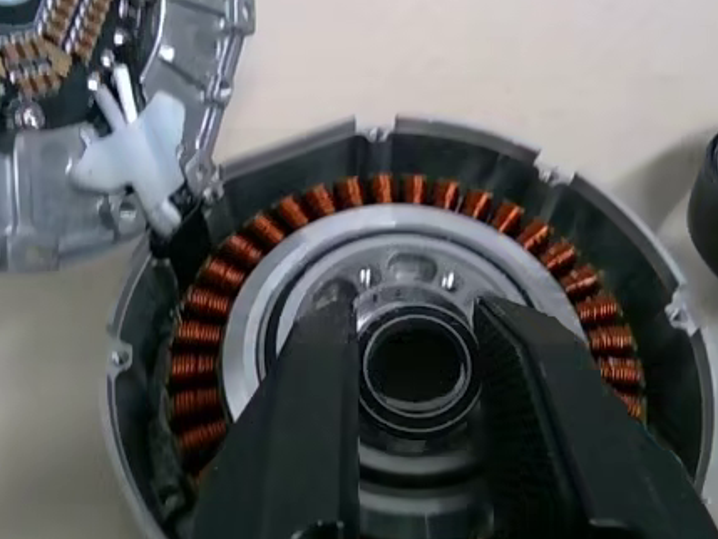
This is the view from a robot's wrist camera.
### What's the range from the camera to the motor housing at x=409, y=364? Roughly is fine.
~10 cm.

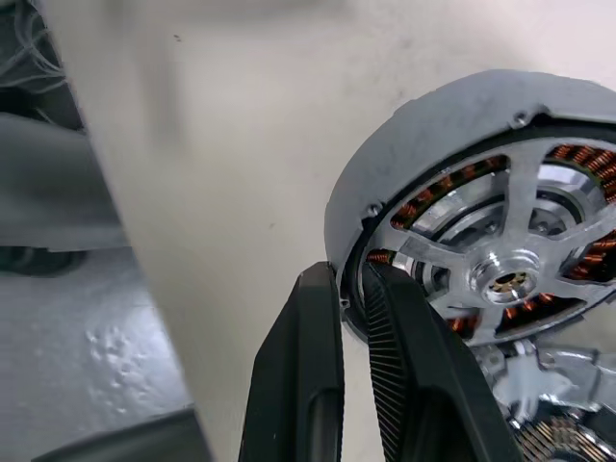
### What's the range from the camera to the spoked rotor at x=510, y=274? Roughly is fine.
~9 cm.

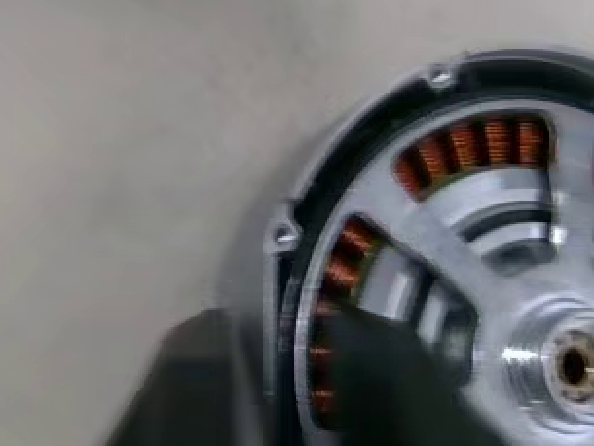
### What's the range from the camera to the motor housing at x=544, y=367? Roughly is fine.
~11 cm.

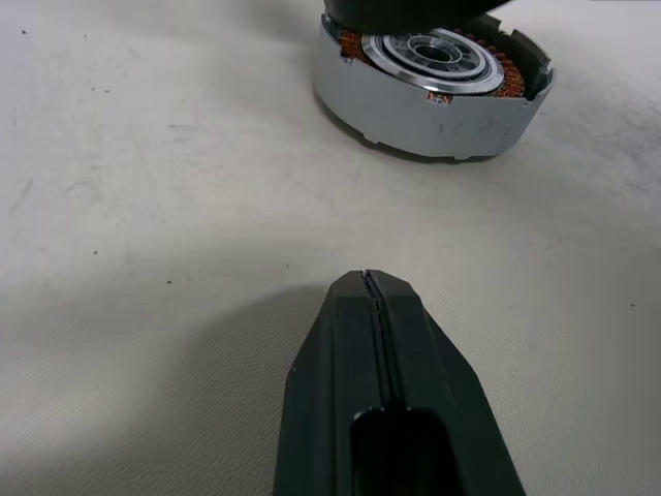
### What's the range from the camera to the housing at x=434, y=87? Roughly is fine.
~14 cm.

